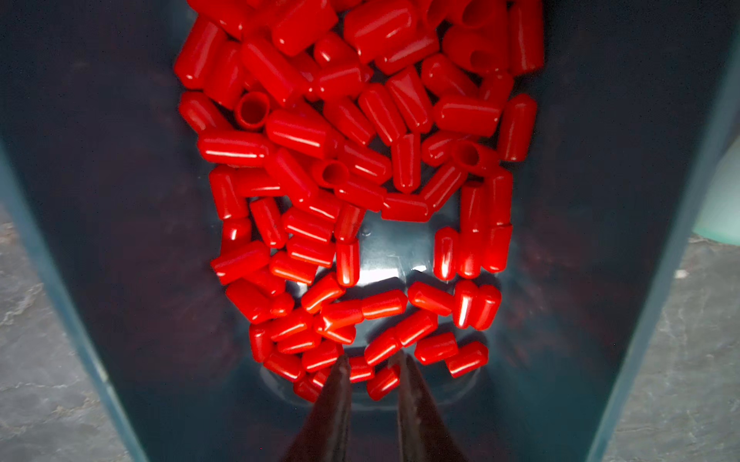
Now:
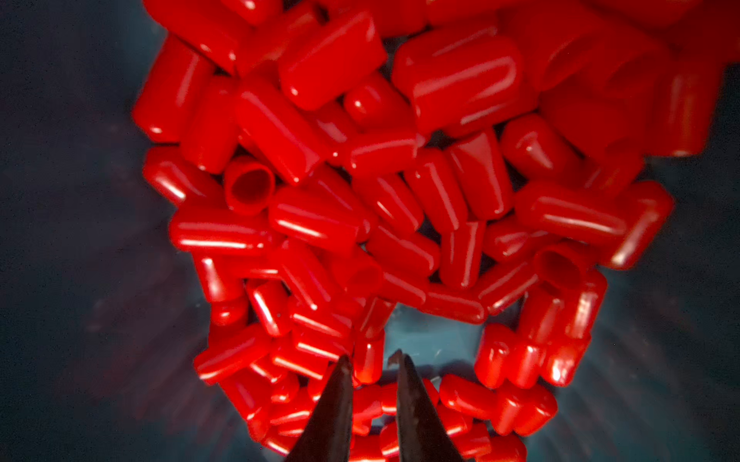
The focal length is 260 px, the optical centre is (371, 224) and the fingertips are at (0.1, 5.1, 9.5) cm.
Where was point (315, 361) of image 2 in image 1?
[305, 267]
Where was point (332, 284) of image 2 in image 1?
[314, 184]
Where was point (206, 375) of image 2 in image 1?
[221, 273]
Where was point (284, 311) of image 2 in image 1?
[280, 224]
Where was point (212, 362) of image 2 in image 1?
[225, 264]
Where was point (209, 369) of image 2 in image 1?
[223, 269]
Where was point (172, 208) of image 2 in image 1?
[197, 137]
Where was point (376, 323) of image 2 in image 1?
[350, 227]
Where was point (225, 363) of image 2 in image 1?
[235, 265]
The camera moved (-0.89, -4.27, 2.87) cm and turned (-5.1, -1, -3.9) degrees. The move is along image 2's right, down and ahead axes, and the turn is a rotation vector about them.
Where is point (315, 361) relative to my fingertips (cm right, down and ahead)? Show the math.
In image 1: (305, 267)
Lens distortion: small
Without the rotation = (305, 267) rotated by (5.1, 1, 3.9) degrees = (308, 239)
Disparity in y = 239 - 361 = -122 px
Pixels from centre = 239 - 224 = 15 px
Depth = (focal length * move down - pixels from centre * move ahead) / disparity = (260 * (-4.27) - 15 * 2.87) / (-122) = (-1110.2 - 43.05) / (-122) = -1153.25 / (-122) = 9.5 cm
Right of the camera: about -2.0 cm
Down from the camera: about 4.6 cm
Offset = (right, down, depth) - fingertips = (-2.0, 4.6, 9.5) - (0.1, 5.1, 9.5) = (-2.1, -0.5, 0.0) cm
Is that point where the fingertips would close? maybe
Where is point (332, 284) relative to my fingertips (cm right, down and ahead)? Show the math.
In image 1: (314, 184)
Lens distortion: small
Without the rotation = (314, 184) rotated by (5.1, 1, 3.9) degrees = (321, 156)
Disparity in y = 156 - 284 = -128 px
Pixels from centre = 156 - 224 = -68 px
Depth = (focal length * move down - pixels from centre * move ahead) / disparity = (260 * (-4.27) - (-68) * 2.87) / (-128) = (-1110.2 - (-195.16)) / (-128) = -915.04 / (-128) = 7.1 cm
Right of the camera: about -1.1 cm
Down from the camera: about 1.5 cm
Offset = (right, down, depth) - fingertips = (-1.1, 1.5, 7.1) - (0.1, 5.1, 9.5) = (-1.2, -3.6, -2.4) cm
Is that point where the fingertips would close? no
